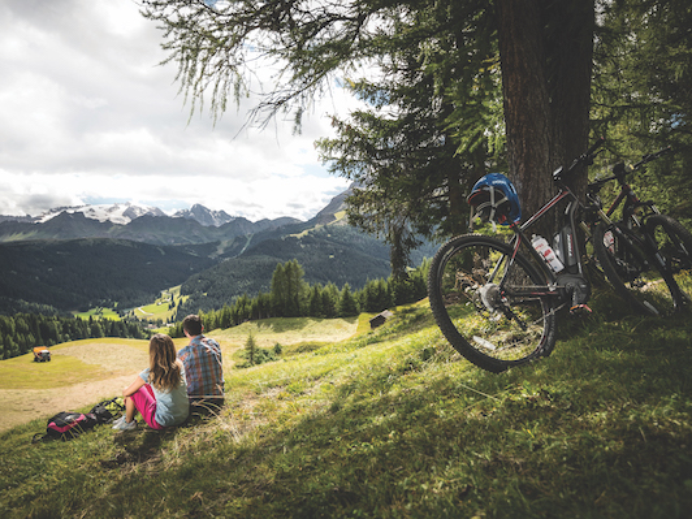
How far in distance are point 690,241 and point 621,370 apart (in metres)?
2.32

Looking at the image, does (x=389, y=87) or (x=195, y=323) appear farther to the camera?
(x=389, y=87)

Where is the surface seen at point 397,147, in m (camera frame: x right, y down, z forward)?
(2.20, -4.72, 13.07)

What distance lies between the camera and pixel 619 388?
225 cm

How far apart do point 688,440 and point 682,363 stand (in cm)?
108

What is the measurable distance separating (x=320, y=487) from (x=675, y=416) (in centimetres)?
229

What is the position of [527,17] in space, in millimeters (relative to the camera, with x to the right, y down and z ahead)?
(2429, -3227, 4075)

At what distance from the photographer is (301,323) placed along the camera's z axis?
60074 millimetres

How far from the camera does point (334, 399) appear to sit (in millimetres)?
4373

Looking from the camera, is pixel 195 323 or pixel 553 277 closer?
pixel 553 277

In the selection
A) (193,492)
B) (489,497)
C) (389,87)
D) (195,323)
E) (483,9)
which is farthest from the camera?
(389,87)

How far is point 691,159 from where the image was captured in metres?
9.36

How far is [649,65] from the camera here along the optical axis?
27.9 ft

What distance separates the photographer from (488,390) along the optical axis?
2.85 meters

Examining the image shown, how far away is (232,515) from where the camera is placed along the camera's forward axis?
216cm

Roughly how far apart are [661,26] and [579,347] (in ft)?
22.8

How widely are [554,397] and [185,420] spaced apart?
5162 millimetres

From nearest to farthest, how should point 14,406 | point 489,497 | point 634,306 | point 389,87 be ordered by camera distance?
point 489,497 → point 634,306 → point 389,87 → point 14,406

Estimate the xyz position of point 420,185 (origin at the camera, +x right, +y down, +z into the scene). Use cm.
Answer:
(298, -293, 1220)

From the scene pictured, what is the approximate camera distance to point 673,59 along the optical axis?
7.24 m

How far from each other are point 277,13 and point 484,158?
835 centimetres

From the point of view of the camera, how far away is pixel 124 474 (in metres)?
3.78
